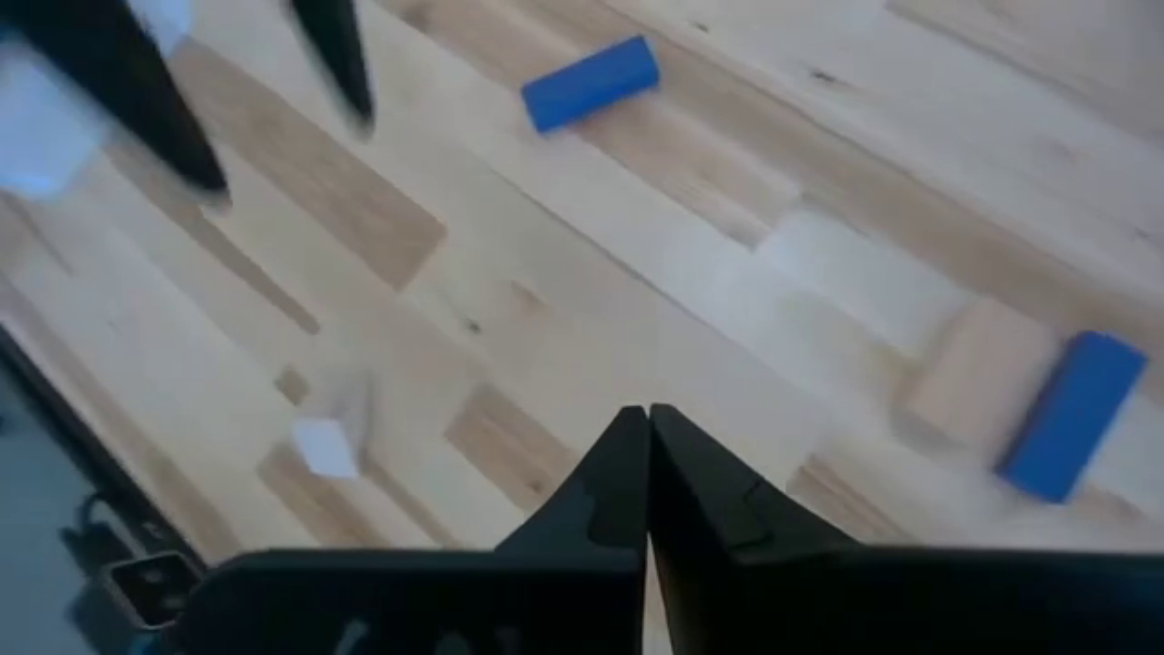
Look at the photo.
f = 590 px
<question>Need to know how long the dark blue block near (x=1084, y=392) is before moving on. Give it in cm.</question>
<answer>It comes to about 7.7 centimetres.</answer>
